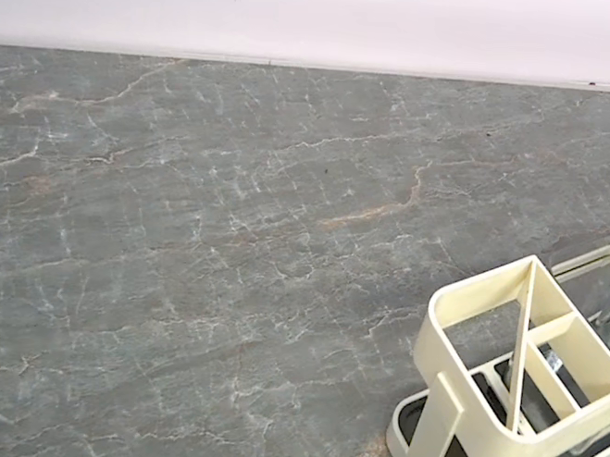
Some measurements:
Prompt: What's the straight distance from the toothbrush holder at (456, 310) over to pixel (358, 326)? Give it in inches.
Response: Around 4.6in.

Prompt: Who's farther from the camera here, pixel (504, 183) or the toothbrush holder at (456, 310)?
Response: Pixel (504, 183).

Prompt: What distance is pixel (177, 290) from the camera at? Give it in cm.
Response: Around 42.1cm.

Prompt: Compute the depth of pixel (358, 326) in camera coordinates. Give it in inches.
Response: Around 16.1in.

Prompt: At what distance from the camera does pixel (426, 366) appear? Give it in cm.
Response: Around 28.7cm.

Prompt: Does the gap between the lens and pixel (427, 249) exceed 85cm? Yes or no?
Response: No.

